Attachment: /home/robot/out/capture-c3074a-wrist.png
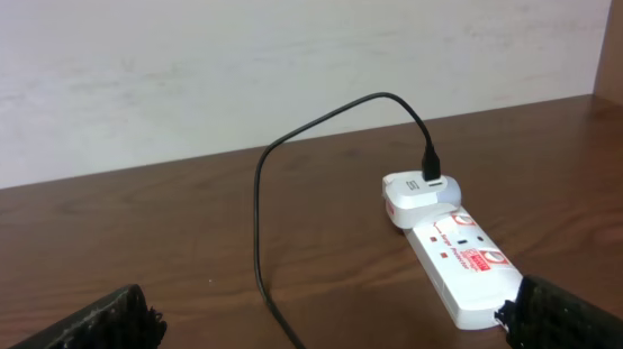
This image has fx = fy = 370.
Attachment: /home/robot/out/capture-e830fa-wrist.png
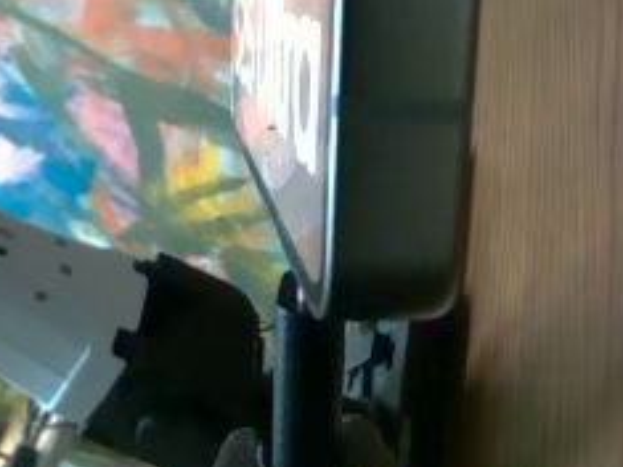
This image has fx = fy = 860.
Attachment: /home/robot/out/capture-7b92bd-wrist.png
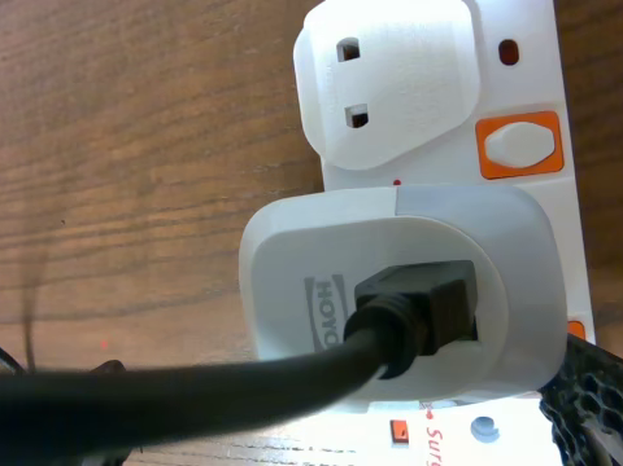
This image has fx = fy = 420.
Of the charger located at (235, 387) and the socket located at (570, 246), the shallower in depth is the charger.
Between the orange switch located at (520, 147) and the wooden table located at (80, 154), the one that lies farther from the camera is the wooden table.
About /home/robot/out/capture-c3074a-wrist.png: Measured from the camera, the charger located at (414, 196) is 34 centimetres away.
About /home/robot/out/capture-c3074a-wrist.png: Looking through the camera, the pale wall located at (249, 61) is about 55 centimetres away.
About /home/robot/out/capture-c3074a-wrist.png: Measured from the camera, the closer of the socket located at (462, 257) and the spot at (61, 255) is the socket located at (462, 257).
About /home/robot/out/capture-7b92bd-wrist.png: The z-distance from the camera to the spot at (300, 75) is 11 centimetres.
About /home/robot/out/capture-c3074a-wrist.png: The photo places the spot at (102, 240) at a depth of 44 centimetres.
